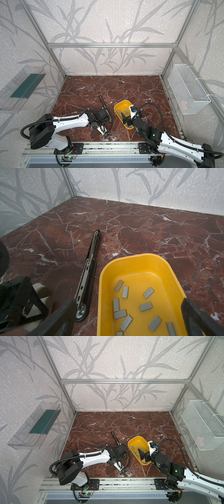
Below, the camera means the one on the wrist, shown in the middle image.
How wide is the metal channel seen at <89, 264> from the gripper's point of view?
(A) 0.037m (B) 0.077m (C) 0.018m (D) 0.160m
(A) 0.037m
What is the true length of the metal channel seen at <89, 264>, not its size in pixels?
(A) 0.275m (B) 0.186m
(A) 0.275m
